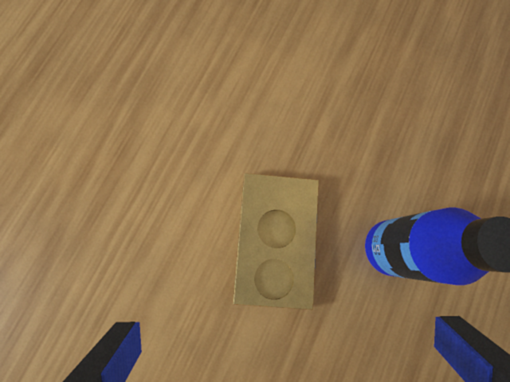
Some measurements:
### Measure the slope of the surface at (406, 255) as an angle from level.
90 degrees

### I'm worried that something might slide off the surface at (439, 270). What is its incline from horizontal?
64 degrees

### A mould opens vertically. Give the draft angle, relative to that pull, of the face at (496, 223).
90 degrees

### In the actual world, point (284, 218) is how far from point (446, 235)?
12.9cm

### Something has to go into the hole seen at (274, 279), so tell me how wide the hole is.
3.3cm

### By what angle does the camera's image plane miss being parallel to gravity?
79 degrees

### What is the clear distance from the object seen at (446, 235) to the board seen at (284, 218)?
4.8cm

